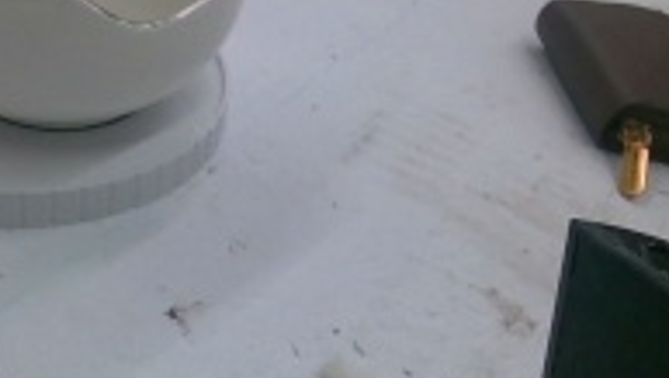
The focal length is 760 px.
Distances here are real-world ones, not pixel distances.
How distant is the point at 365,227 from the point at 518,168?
0.091 m

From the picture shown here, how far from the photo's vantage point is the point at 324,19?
410 mm

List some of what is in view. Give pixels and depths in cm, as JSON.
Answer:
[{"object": "pouch", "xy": [646, 81], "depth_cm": 37.6}]

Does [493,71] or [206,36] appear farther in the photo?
[493,71]

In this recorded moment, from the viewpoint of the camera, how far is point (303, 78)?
1.168 ft

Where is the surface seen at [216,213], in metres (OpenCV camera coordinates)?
(-0.043, 0.009, 0.268)

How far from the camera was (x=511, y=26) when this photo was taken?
0.460 meters

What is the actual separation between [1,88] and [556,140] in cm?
25.1

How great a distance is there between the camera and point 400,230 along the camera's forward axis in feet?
0.944

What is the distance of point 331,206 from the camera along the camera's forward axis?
28.9 centimetres

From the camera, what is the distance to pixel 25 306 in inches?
8.37

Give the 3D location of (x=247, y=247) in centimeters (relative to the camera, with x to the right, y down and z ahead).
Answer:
(-3.0, 2.0, 25.8)

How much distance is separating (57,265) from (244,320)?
6.2 cm

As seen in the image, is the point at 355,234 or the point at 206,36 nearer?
the point at 206,36

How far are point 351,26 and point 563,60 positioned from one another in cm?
10.6

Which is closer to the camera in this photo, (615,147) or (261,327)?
(261,327)

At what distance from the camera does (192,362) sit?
0.704ft

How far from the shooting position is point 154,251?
245 millimetres
